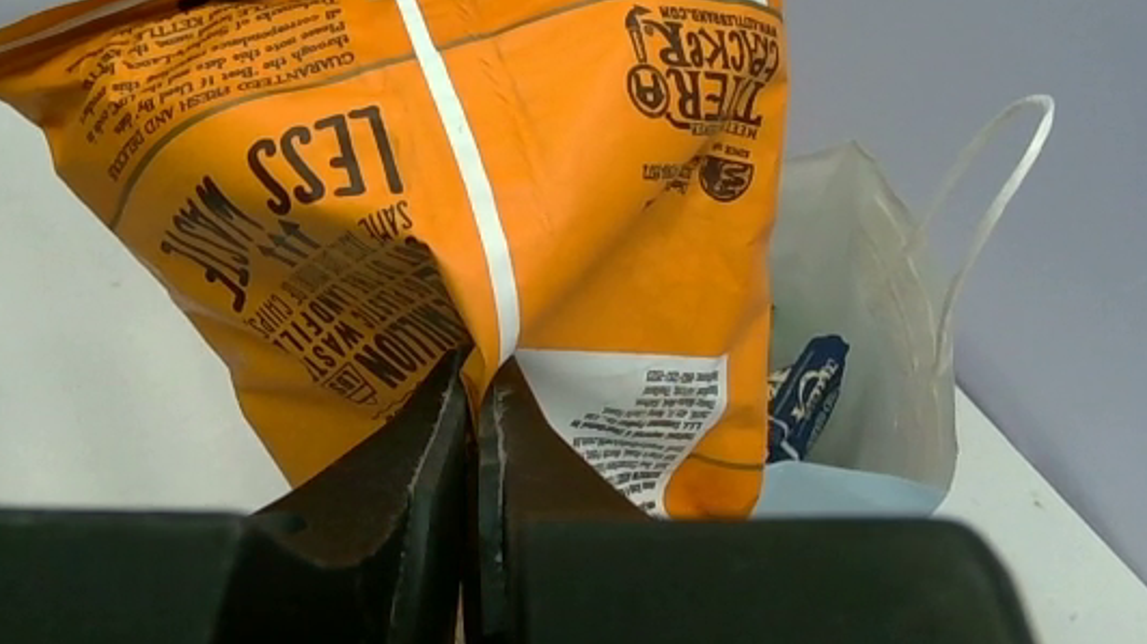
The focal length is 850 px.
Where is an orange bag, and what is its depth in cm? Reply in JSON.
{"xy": [488, 126], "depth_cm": 14.0}
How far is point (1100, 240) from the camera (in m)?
0.547
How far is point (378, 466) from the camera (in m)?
0.093
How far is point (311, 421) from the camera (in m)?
0.168
